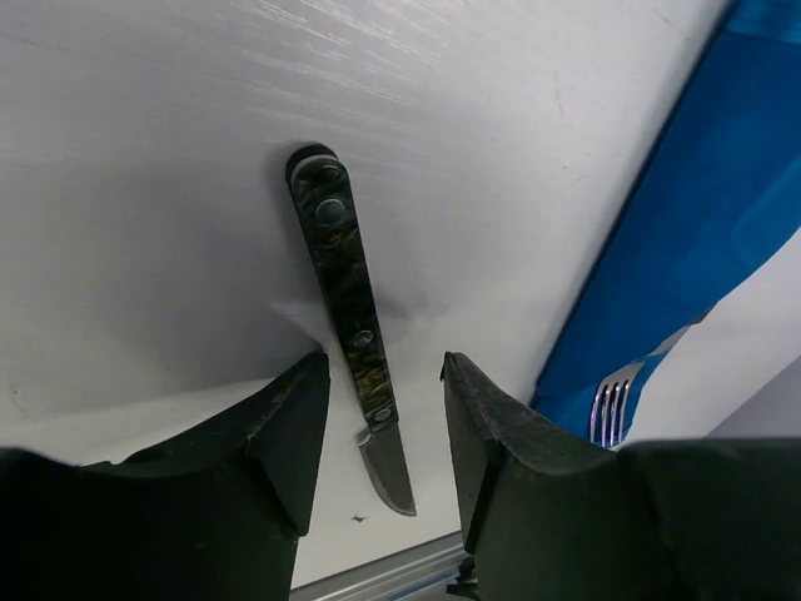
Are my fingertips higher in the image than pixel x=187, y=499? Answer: yes
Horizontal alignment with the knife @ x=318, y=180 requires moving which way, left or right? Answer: left
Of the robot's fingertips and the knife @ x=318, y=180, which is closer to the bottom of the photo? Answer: the robot's fingertips
